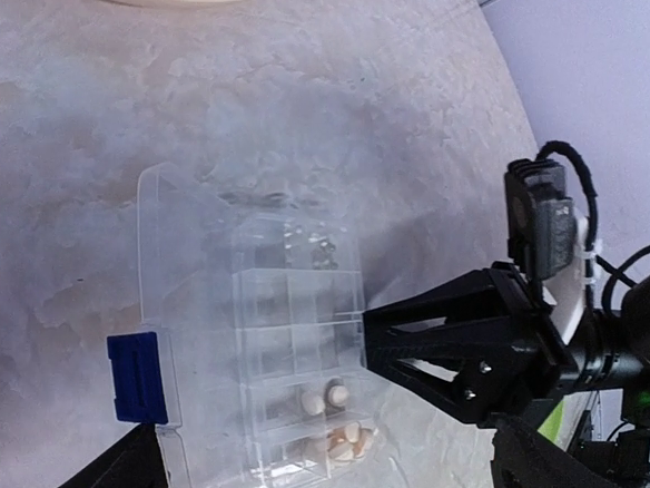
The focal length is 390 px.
Could you figure out which of point column 55, row 398 and point column 490, row 323 is farther away?
point column 490, row 323
From where the camera is, is point column 364, row 115 the more distant one compared to point column 50, row 171?
yes
How far into the scene is point column 549, row 401, counting from the camera? A rough figure will do. Write numbers in words.
one hundred sixty-three millimetres
What's the depth to point column 540, row 314? A rough figure will do. Write numbers in words.
one hundred eighty-seven millimetres
Report the depth value at point column 376, row 377. A rough figure will do. Write numbers in words.
two hundred twenty-four millimetres
Between point column 55, row 398 and point column 490, row 323, how far is it? A rough figure will do. Write numbers in words.
one hundred ninety-six millimetres
how far apart point column 50, row 171 and point column 540, row 314
A rough figure will do. Write numbers in words.
two hundred forty-two millimetres
How far apart, point to point, are point column 549, row 401 and point column 376, row 377? A rough figure will do. Write numbers in words.
one hundred one millimetres
